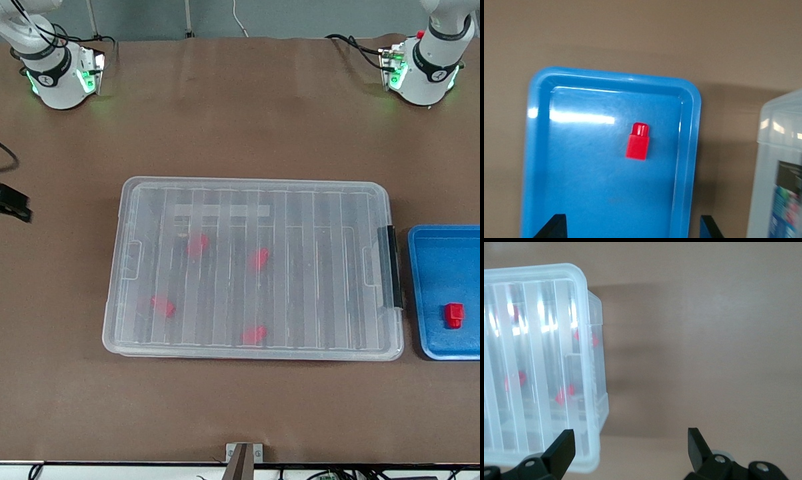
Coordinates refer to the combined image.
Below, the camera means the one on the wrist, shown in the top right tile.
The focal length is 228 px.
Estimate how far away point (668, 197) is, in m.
0.38
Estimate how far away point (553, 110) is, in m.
0.37
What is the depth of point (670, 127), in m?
0.38
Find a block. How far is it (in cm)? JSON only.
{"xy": [637, 141], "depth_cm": 34.8}
